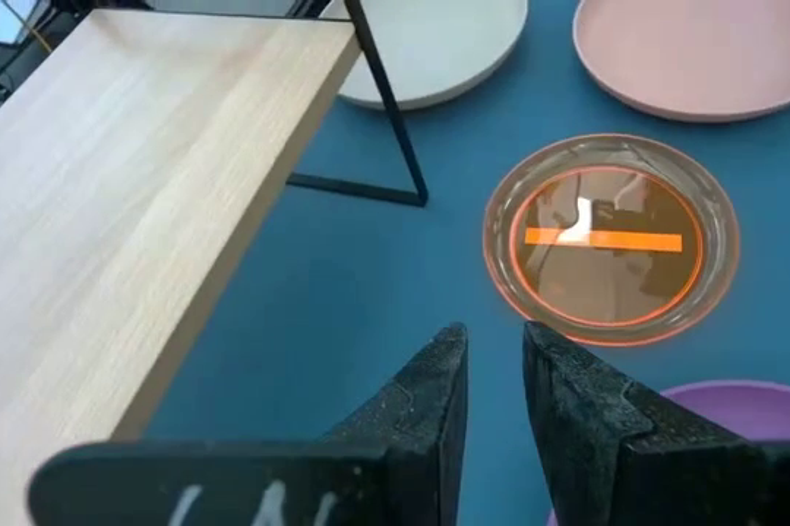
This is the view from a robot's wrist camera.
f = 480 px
(1) Pushing it toward the image centre, which direction does the pink plate @ (704, 60) go: left or right?
Solution: left
(2) Which half of the photo should I crop off to keep the pink plate @ (704, 60), right or left?
Solution: left
